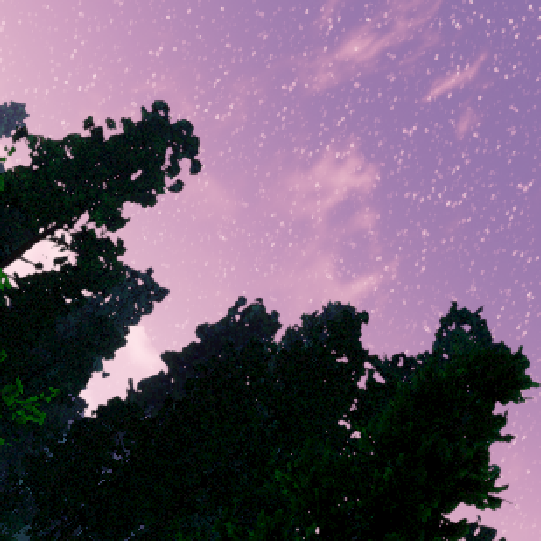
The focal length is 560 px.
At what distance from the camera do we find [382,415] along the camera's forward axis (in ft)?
55.2

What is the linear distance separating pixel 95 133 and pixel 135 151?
195 inches

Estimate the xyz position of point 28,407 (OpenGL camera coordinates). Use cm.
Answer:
(-443, -262, -1090)

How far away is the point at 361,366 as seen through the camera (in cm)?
5654

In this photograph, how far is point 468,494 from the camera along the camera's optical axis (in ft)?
46.9

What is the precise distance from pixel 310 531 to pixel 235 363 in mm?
52260

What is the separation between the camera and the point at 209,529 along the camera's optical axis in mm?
71915

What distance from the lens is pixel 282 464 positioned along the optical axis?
51492mm

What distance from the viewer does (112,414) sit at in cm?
6273

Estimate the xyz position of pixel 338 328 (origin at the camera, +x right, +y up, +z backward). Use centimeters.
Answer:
(758, -641, -5905)

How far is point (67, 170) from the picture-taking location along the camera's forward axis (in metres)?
66.9

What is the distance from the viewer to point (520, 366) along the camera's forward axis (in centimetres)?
1677

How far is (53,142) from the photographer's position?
6884 centimetres

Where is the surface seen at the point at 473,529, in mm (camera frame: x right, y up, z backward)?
(23896, -30478, -61169)
